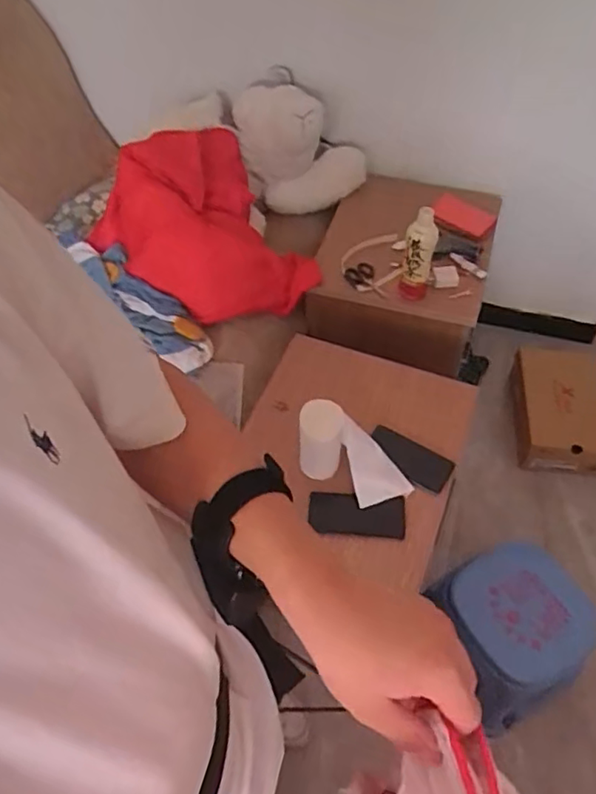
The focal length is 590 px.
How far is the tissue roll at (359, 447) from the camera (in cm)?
105.3
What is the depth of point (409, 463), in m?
1.105
